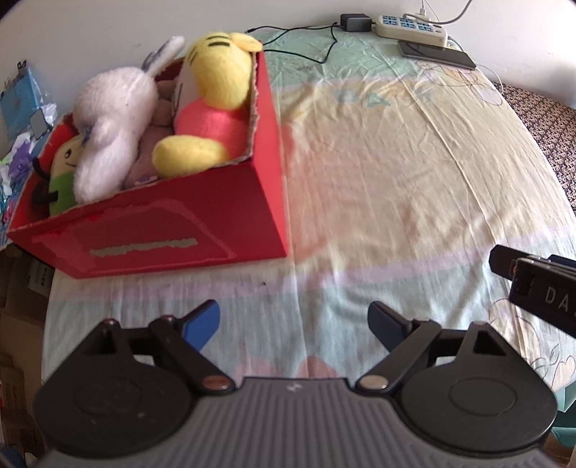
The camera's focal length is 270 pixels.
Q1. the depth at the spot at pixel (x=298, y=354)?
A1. 21.2 cm

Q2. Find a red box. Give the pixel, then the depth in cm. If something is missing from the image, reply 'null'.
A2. (x=187, y=223), 18.2 cm

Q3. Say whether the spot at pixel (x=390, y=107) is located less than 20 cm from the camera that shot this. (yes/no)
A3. No

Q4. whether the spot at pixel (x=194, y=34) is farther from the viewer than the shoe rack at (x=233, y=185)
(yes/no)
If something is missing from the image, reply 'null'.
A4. null

